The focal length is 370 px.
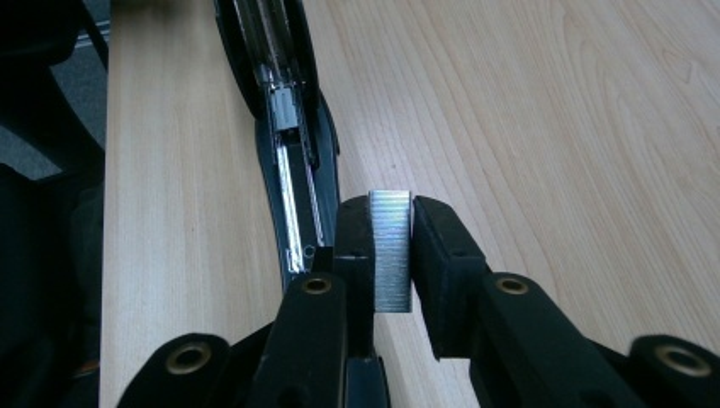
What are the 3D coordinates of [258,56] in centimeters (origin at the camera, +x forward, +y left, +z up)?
(21.0, 5.7, 8.3)

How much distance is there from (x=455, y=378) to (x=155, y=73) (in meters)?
0.299

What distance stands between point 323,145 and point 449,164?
0.084m

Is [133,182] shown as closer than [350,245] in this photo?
No

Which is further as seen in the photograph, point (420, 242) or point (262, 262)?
point (262, 262)

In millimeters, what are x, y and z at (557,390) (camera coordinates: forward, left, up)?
(47, -25, -24)

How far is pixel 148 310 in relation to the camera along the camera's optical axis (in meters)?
0.217

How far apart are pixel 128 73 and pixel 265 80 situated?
0.146 meters

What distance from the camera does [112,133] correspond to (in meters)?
0.265

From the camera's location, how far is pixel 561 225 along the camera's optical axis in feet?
0.739

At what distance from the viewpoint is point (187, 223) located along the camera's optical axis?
0.777ft

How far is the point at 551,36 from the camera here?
0.281 metres

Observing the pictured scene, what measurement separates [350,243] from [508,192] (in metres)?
0.183

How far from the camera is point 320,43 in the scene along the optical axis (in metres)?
0.290

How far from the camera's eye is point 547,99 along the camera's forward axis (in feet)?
0.852

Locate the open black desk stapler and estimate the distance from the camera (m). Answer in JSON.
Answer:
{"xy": [292, 162], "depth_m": 0.204}

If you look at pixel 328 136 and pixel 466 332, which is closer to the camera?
pixel 466 332

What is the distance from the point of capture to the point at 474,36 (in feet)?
0.935
